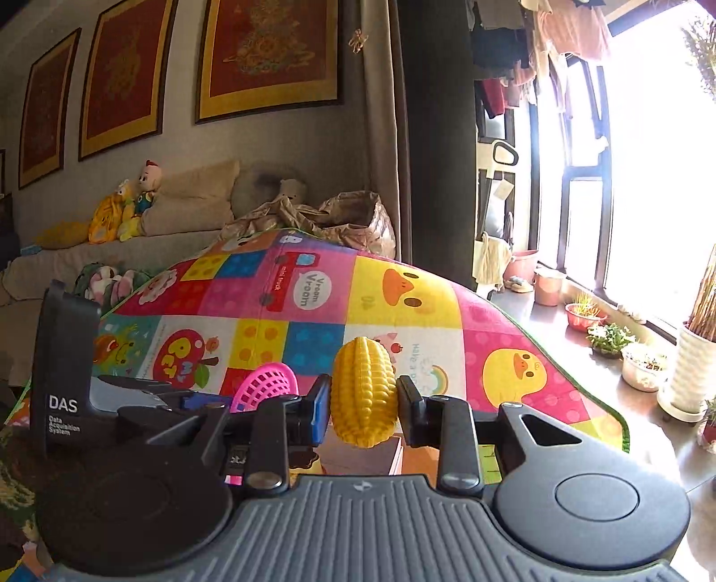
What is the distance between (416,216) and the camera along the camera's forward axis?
98.6 cm

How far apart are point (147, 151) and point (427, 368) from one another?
1678mm

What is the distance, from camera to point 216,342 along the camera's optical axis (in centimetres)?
56.9

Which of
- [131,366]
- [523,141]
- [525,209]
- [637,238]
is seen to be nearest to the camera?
[131,366]

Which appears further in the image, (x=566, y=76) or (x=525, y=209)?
(x=525, y=209)

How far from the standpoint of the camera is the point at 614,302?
1967 mm

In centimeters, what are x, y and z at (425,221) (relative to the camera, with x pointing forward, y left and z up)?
(100.3, -18.9, 25.3)

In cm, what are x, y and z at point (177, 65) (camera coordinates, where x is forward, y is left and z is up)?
(115.0, 93.4, 118.9)

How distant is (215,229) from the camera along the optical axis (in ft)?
4.040

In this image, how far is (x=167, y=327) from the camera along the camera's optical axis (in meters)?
0.599

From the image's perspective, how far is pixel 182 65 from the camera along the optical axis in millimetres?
1151

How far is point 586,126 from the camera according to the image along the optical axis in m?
1.966

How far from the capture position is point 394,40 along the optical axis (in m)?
0.695

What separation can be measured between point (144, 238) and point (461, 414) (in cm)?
155.2

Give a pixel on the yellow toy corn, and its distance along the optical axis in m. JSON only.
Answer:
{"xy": [364, 392], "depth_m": 0.121}

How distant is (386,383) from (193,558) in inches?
3.83

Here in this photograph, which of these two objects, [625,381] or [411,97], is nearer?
[411,97]

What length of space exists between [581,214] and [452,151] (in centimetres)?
226.7
